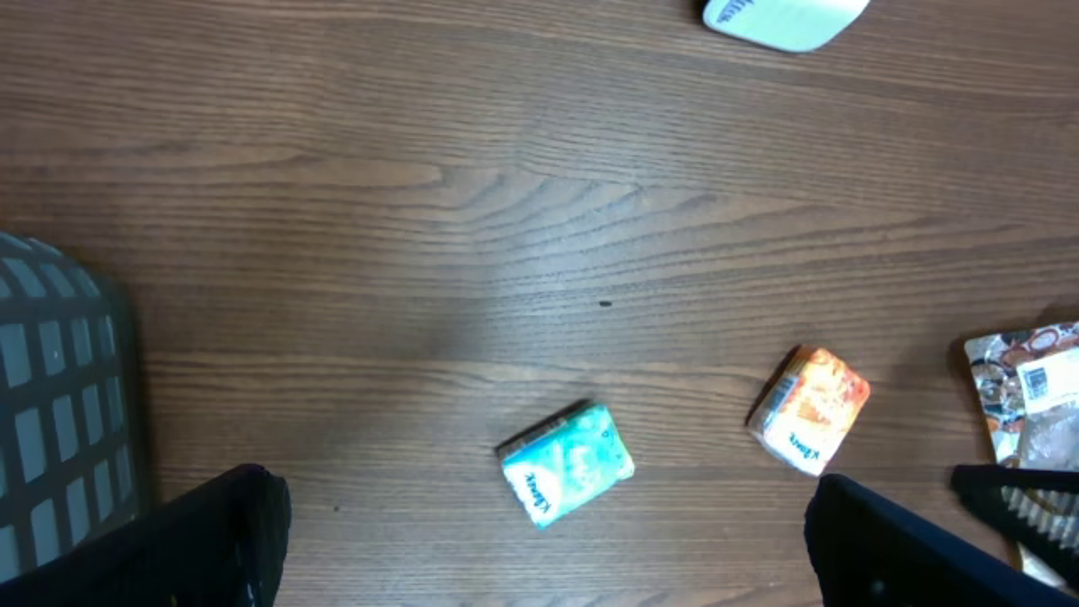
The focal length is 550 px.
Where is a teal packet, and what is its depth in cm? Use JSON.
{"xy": [567, 461], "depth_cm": 34.1}
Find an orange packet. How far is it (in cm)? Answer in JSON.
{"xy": [803, 418], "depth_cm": 36.7}
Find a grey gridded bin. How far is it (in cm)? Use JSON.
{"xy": [73, 461], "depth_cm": 23.1}
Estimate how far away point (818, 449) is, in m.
0.367
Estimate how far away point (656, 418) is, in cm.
38.1
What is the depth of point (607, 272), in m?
0.369
